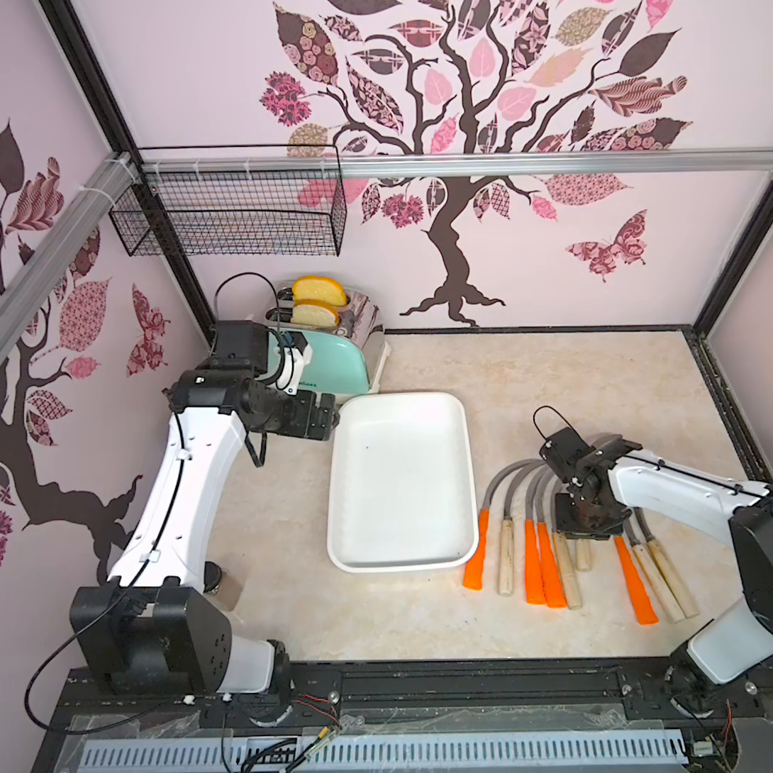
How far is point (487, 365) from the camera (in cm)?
117.7
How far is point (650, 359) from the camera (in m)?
1.19
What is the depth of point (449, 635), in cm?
81.6
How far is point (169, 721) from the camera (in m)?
0.73
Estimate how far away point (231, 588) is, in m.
0.85
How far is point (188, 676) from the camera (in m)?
0.43
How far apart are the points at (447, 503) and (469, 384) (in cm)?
29.4
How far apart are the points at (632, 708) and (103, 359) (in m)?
0.99
